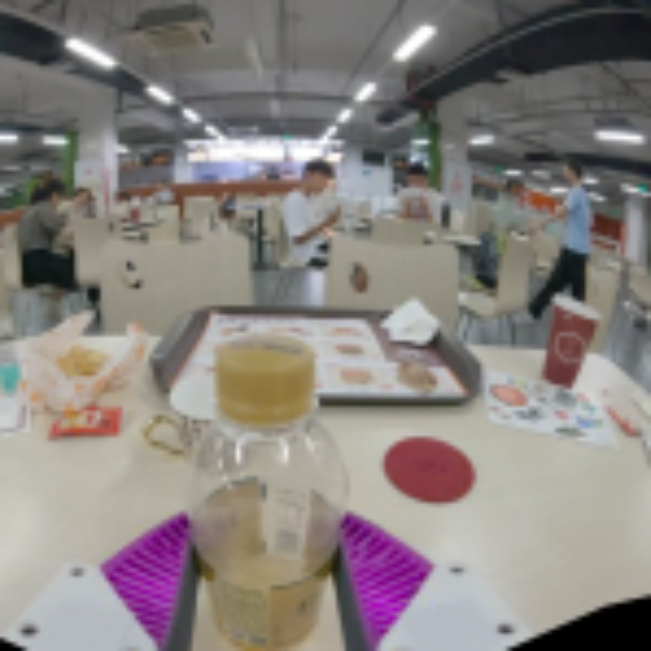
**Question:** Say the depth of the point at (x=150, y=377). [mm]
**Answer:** 441

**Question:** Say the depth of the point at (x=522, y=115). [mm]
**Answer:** 5510

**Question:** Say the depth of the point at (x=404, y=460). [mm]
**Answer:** 334

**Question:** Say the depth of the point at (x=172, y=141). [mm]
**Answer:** 6689

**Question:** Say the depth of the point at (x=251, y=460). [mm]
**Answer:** 97

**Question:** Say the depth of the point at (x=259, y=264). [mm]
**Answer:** 4745

